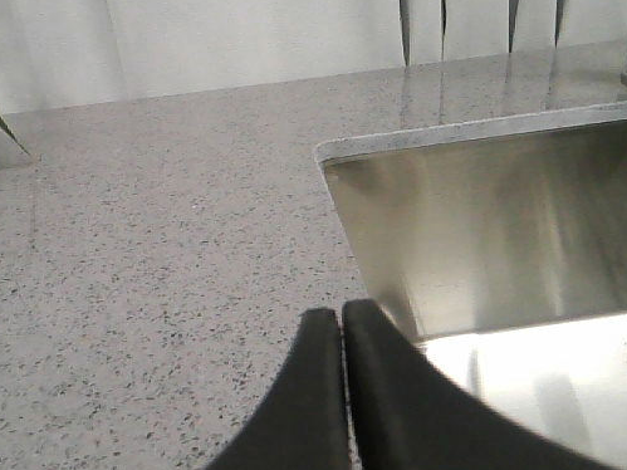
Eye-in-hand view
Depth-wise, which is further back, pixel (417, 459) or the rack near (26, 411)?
No rack in view.
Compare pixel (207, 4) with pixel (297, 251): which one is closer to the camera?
Pixel (297, 251).
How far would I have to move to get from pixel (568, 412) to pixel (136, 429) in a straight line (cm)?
34.1 centimeters.
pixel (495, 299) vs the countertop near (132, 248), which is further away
Pixel (495, 299).
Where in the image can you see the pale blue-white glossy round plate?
No pale blue-white glossy round plate in this image.
